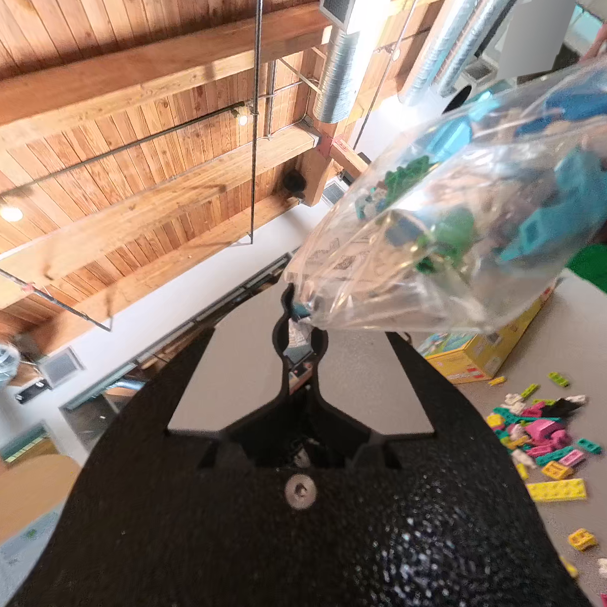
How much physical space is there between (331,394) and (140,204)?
352.7 cm

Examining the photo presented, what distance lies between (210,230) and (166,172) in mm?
1382

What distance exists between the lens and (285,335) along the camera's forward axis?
0.103 m

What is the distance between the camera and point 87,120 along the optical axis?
1808mm

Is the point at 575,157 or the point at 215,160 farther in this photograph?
the point at 215,160

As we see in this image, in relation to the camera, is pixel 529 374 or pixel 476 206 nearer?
pixel 476 206

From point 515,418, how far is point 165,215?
335.4 cm

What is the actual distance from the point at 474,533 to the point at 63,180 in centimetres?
331.6

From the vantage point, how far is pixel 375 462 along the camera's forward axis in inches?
2.26

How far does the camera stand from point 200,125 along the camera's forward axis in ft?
9.315

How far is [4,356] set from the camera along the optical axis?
2.316m

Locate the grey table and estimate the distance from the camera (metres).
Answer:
(574, 334), 0.378 metres

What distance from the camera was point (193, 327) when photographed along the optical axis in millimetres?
4082

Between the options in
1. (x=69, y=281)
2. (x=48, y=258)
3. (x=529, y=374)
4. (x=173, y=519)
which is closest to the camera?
(x=173, y=519)

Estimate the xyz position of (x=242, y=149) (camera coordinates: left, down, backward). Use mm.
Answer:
(788, -1971, -3448)

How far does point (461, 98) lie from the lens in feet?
7.683

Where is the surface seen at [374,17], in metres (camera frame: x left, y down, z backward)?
(-0.571, -2.309, -2.201)

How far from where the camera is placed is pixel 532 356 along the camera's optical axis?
405 millimetres
